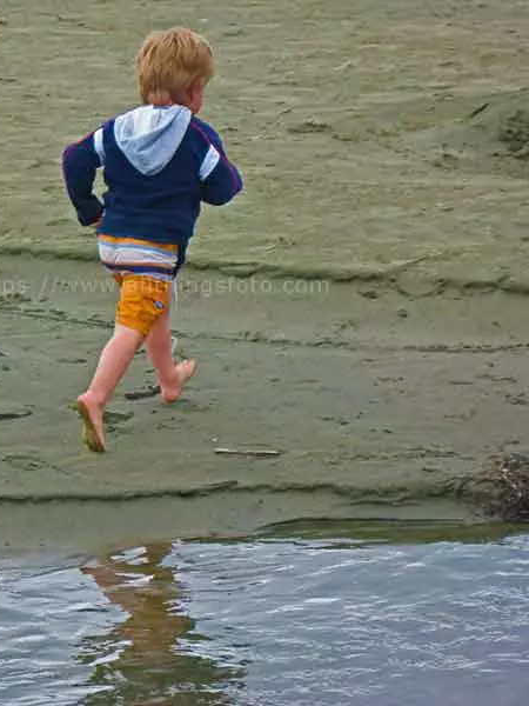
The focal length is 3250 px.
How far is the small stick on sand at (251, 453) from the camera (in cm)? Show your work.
Edge pixels: (213, 451), (281, 454)
Physical span ≈ 23.9 cm
Span in the image = √((281 - 213)² + (454 - 451)²) = 68 px
Distance = focal length × physical span / span in the image = 3250 × 23.9 / 68 = 1142.3 cm
